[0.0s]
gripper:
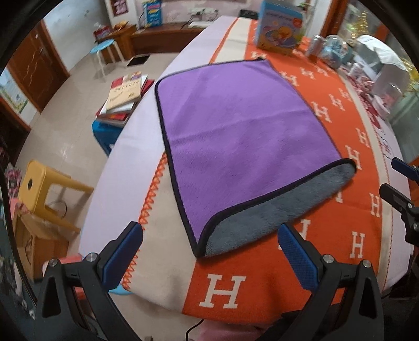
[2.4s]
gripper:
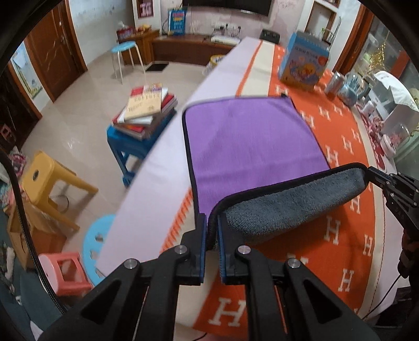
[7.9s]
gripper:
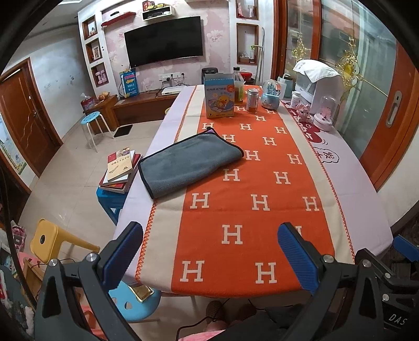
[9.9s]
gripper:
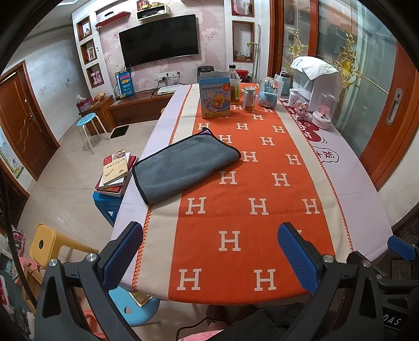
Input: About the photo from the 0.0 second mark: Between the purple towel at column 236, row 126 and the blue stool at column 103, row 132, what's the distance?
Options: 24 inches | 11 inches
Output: 24 inches
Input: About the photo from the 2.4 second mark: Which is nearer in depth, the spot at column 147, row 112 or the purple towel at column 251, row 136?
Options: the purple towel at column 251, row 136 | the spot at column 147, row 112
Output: the purple towel at column 251, row 136
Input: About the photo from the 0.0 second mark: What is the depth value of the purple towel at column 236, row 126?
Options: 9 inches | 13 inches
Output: 9 inches
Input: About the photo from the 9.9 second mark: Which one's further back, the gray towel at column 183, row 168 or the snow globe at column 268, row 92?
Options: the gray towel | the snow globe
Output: the snow globe
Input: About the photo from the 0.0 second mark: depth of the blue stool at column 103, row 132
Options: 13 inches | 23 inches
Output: 23 inches
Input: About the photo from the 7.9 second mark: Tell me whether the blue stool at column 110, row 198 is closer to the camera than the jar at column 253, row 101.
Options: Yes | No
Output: No
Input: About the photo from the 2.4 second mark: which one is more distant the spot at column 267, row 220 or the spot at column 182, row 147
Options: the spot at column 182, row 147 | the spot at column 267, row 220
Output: the spot at column 182, row 147
